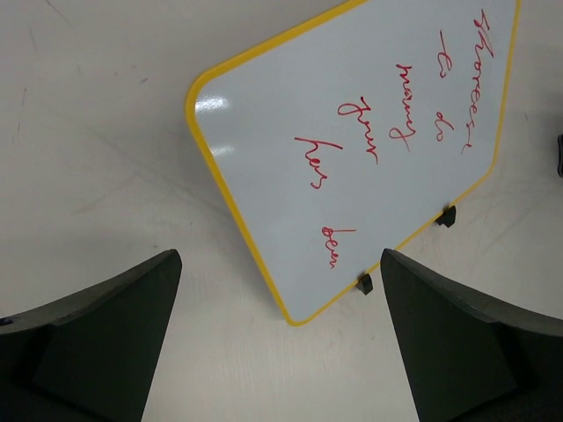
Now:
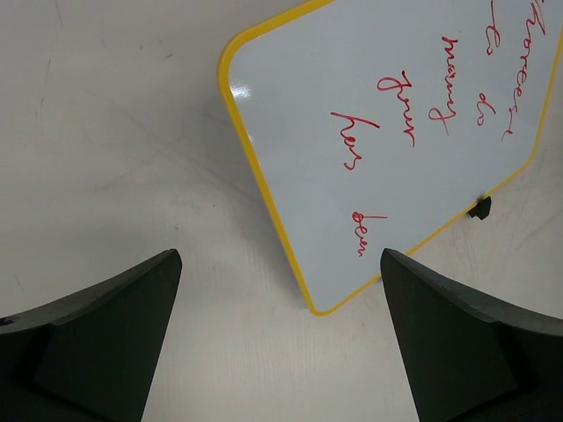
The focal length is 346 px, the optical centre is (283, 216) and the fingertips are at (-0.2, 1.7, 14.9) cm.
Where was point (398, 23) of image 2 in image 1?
[353, 54]
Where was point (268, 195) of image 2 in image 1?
[239, 216]
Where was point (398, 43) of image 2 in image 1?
[355, 72]
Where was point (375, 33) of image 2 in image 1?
[332, 65]
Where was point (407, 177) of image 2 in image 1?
[373, 192]
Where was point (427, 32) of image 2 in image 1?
[382, 61]
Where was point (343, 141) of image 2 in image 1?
[308, 162]
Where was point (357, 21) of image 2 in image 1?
[315, 55]
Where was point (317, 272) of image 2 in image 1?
[290, 285]
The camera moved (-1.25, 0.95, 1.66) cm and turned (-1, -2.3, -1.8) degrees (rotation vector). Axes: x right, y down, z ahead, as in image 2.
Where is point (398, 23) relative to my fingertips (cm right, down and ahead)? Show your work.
Match in image 1: (353, 54)
Lens distortion: small
Corrected for the turn = (353, 54) rotated by (1, 2.3, 1.8) degrees = (373, 48)
Disparity in x = 373 - 398 = -25 px
Pixels from centre = 373 - 283 = 90 px
Depth = (focal length × move right - pixels from centre × move ahead) / disparity = (346 × (-1.25) - 90 × 1.66) / (-25) = (-432.5 - 149.4) / (-25) = -581.9 / (-25) = 23.3 cm
Right of the camera ≈ 7.8 cm
Down from the camera ≈ -13.2 cm
Offset = (right, down, depth) - fingertips = (7.8, -13.2, 23.3) - (-0.2, 1.7, 14.9) = (8.0, -14.9, 8.4) cm
Is that point where the fingertips would close? no
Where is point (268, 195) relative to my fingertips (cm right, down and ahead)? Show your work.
Match in image 1: (239, 216)
Lens distortion: small
Corrected for the turn = (239, 216) rotated by (1, 2.3, 1.8) degrees = (253, 209)
Disparity in x = 253 - 268 = -15 px
Pixels from centre = 253 - 283 = -30 px
Depth = (focal length × move right - pixels from centre × move ahead) / disparity = (346 × (-1.25) - (-30) × 1.66) / (-15) = (-432.5 - (-49.8)) / (-15) = -382.7 / (-15) = 25.5 cm
Right of the camera = (x - centre x) × depth / focal length = (268 - 283) × 25.5 / 346 = -1.1 cm
Down from the camera = (y - centre y) × depth / focal length = (195 - 216) × 25.5 / 346 = -1.5 cm
Offset = (right, down, depth) - fingertips = (-1.1, -1.5, 25.5) - (-0.2, 1.7, 14.9) = (-0.9, -3.2, 10.6) cm
Is that point where the fingertips would close? no
